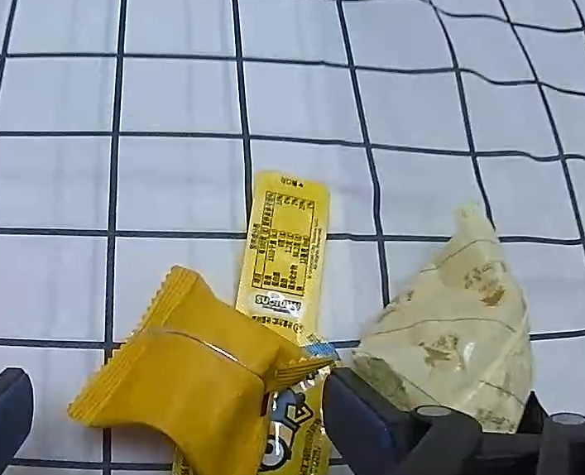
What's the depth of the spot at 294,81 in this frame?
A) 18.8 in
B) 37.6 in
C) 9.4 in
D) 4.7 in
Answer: C
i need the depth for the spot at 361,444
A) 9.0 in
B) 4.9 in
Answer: B
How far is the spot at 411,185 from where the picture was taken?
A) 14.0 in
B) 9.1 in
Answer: B
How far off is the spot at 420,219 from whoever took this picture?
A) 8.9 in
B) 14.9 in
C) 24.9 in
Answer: A
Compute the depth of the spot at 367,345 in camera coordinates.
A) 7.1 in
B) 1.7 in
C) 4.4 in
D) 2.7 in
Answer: A
